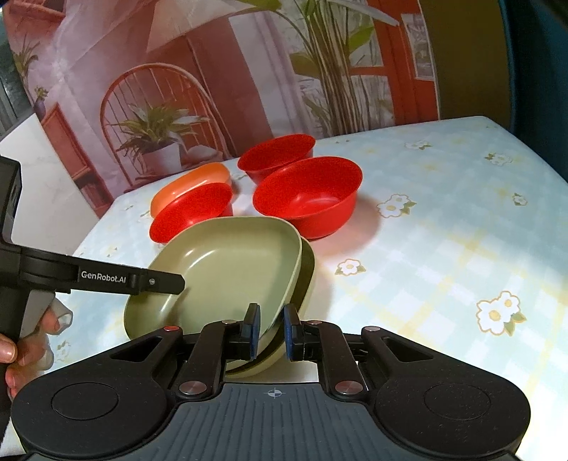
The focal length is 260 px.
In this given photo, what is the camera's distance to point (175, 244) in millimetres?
226

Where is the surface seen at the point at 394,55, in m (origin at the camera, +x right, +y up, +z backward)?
(0.242, 0.383, -0.382)

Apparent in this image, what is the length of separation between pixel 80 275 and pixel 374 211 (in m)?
0.275

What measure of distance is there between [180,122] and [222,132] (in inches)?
4.67

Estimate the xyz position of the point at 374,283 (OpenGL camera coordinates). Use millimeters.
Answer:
(85, -30, -210)

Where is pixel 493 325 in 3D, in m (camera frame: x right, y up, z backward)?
(0.162, -0.057, -0.138)

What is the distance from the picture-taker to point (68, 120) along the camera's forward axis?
63.0 centimetres

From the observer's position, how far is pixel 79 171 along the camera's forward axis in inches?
30.97

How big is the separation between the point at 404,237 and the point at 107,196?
0.997 m

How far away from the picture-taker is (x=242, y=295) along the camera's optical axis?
194 millimetres

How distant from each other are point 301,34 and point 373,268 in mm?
480

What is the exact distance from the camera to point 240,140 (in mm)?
621

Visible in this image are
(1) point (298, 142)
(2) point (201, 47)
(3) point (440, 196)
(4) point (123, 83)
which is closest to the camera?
(3) point (440, 196)

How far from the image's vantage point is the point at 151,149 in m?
0.679

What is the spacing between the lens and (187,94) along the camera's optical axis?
1.786 feet

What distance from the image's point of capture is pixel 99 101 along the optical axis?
22.62 inches

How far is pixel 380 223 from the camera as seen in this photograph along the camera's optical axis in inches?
10.20

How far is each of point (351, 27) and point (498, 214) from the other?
43.2 centimetres

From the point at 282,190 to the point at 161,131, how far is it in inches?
20.19

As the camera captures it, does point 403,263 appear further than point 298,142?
No

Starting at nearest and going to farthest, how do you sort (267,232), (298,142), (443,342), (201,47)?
(443,342)
(267,232)
(298,142)
(201,47)

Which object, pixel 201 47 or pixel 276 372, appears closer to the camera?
pixel 276 372

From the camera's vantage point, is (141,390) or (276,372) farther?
(276,372)
